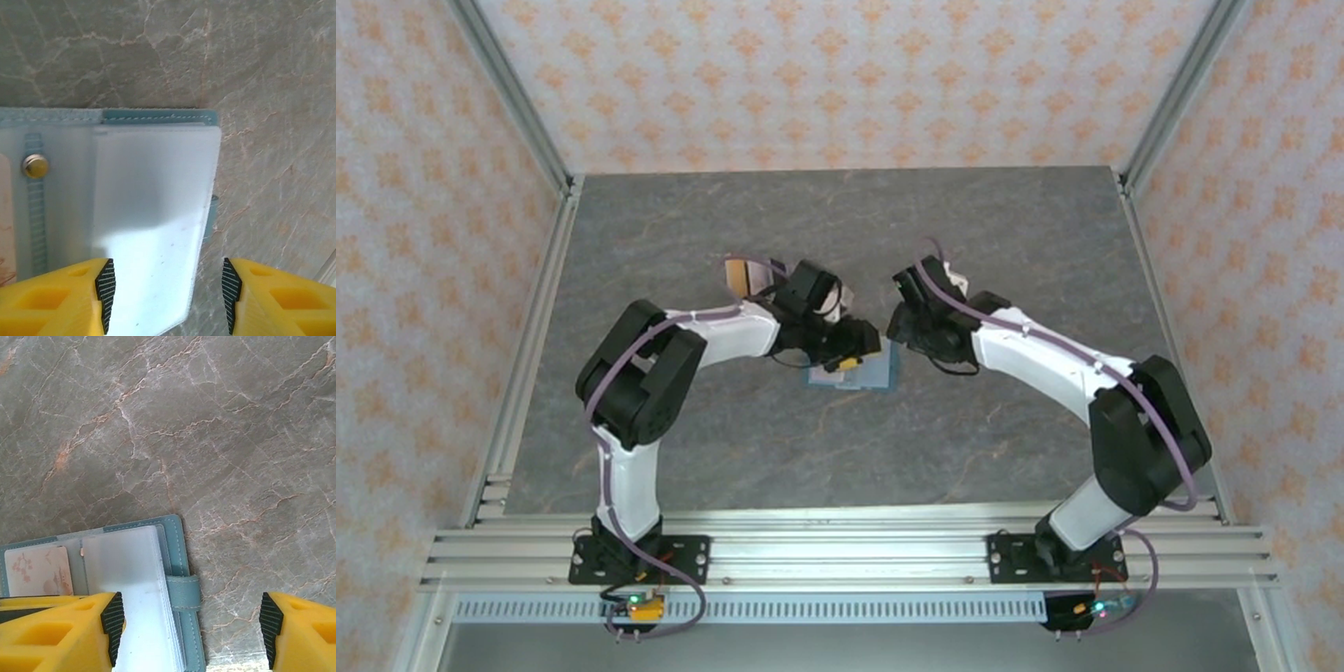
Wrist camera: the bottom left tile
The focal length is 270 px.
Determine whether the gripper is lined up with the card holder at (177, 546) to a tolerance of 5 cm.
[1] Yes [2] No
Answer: [1]
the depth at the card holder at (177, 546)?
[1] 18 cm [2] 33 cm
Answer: [1]
